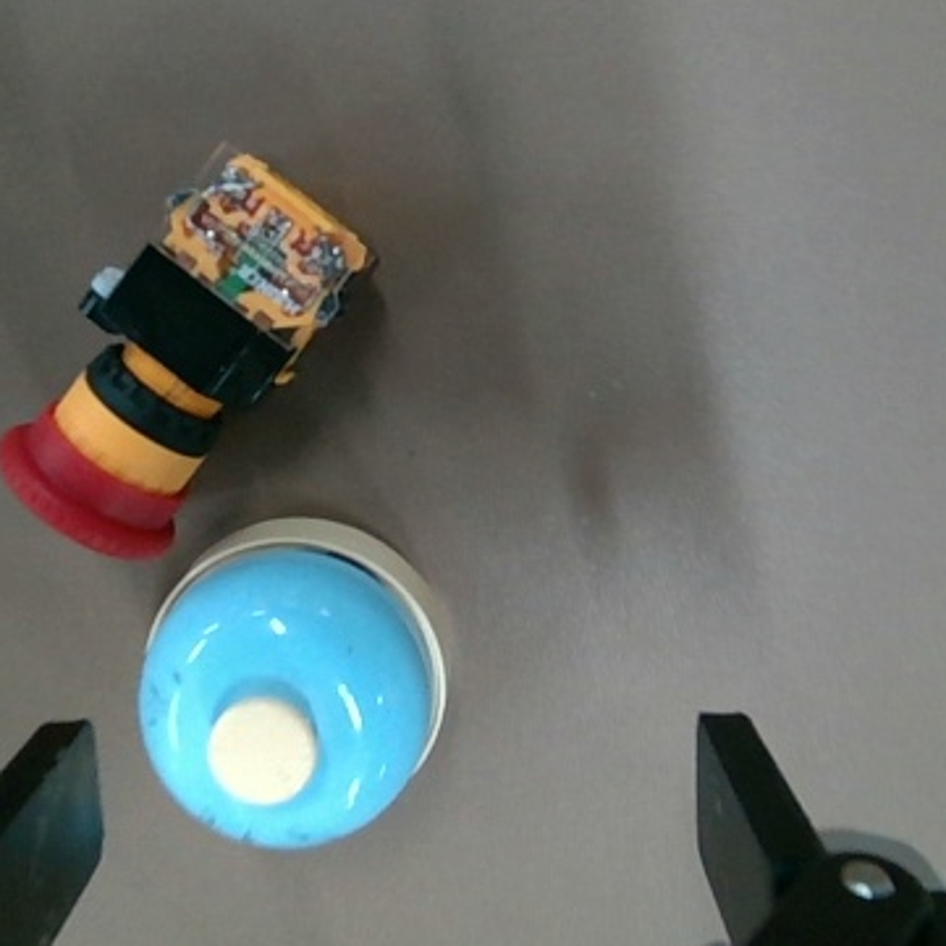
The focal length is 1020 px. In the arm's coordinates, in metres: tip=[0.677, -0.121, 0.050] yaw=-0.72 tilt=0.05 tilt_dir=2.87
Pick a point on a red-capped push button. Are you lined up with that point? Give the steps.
Red-capped push button: pixel (184, 389)
Going straight down, the gripper lands at: (414, 655)
Error right in the picture ≈ -0.041 m
Error up in the picture ≈ 0.052 m
Picture right, in the arm's axes = (cos(yaw), sin(yaw)) = (cos(-0.72), sin(-0.72)) = (0.752, -0.659)
Picture up, in the arm's axes = (-sin(yaw), cos(yaw)) = (0.659, 0.752)
Move = error right × picture right + error up × picture up = -0.041 × (0.752, -0.659) + 0.052 × (0.659, 0.752) = (0.003, 0.066) m
Goal = tip + move = (0.677, -0.121) + (0.003, 0.066) = (0.680, -0.055) m
Length of the move = √(0.003² + 0.066²) = 0.066 m
Lined up (within 0.02 m)? 0.066 ≥ 0.02, so no
